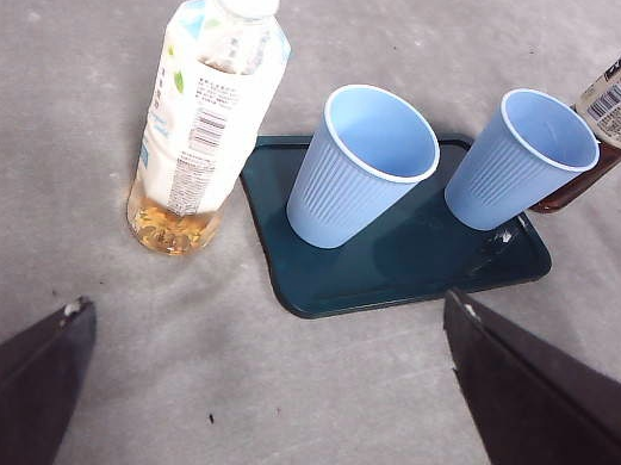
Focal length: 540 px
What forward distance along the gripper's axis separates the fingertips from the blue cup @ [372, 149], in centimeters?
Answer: 28.4
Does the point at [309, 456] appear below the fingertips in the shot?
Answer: yes
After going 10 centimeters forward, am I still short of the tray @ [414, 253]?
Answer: yes
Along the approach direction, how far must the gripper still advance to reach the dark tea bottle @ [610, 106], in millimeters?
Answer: 325
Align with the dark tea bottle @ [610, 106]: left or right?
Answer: right
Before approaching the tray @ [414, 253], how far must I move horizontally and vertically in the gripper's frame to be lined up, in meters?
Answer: right: 0.115; down: 0.140
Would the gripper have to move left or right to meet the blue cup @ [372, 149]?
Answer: right
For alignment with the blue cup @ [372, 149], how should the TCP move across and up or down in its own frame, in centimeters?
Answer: right: 7.5; down: 5.0
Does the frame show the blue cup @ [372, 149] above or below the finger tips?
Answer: above
